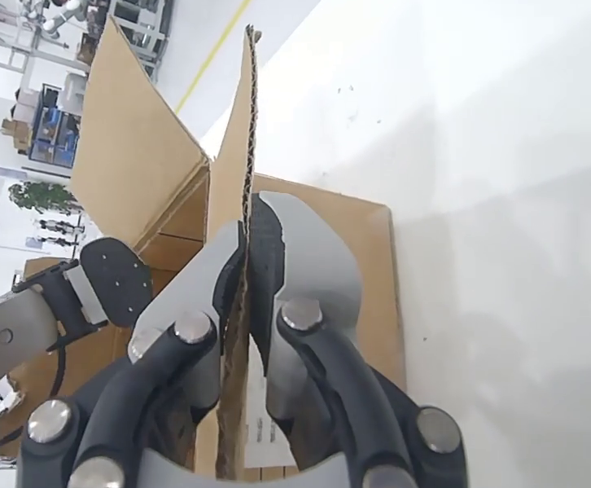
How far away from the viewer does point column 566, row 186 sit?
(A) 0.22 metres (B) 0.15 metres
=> (A)
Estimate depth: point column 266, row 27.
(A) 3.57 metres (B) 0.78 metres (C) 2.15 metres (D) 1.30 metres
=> (C)
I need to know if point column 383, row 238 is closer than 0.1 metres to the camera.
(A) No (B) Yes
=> (A)
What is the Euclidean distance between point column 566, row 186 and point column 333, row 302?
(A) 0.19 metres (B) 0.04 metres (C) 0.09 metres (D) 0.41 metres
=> (A)
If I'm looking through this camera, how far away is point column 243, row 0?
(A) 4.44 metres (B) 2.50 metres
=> (B)
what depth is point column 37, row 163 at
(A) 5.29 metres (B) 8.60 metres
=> (A)
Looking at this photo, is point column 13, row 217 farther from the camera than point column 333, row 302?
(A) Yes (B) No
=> (A)
